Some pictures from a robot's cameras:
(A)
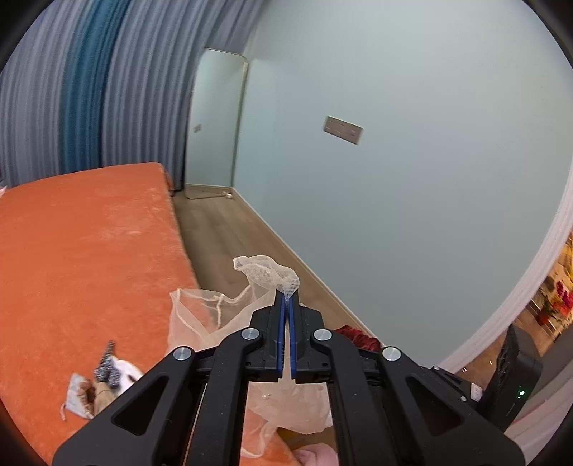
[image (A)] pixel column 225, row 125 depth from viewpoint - 1.87 m
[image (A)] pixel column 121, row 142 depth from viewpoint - 1.34 m
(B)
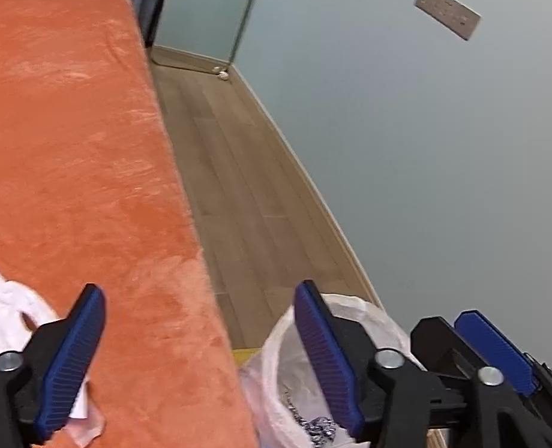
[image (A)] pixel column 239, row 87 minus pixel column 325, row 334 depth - 1.66 m
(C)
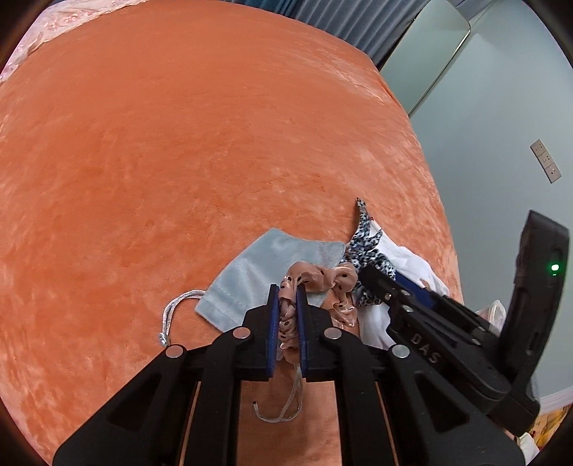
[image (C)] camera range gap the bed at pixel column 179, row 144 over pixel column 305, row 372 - 0.13 m
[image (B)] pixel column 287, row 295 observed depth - 1.15 m
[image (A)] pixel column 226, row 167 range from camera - 2.09 m
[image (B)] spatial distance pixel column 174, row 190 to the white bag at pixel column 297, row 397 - 0.40 m
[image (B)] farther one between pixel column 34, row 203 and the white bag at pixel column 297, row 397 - the white bag at pixel column 297, row 397
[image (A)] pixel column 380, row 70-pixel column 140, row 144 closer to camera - pixel column 380, row 70
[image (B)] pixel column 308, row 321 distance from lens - 0.11 m
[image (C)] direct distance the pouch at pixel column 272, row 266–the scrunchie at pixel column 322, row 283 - 0.05 m
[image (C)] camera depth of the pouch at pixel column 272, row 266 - 0.16 m
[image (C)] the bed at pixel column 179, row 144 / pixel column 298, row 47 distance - 0.55 m
